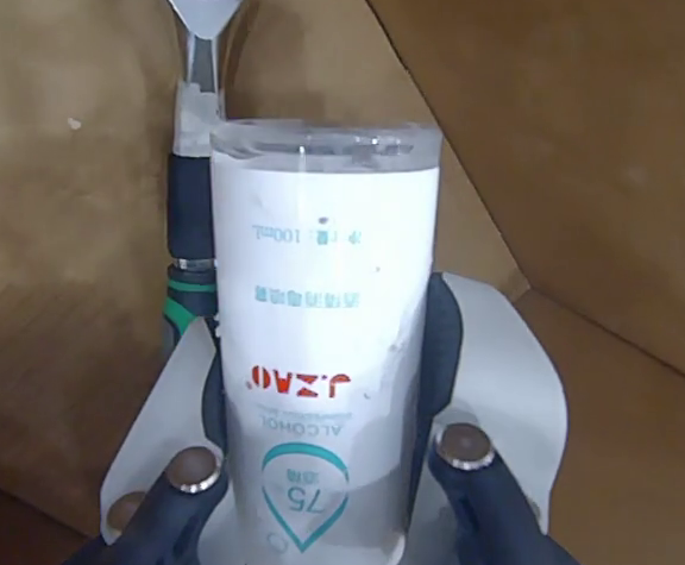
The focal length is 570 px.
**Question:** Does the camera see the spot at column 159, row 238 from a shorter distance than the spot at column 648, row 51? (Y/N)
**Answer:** N

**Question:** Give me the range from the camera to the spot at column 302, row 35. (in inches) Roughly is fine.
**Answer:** I'd say 8 in.

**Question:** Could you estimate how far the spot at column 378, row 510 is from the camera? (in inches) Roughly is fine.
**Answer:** Maybe 4 in.

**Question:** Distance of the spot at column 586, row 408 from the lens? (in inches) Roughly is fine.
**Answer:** Close to 8 in.

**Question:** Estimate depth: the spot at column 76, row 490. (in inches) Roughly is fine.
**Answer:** I'd say 9 in.

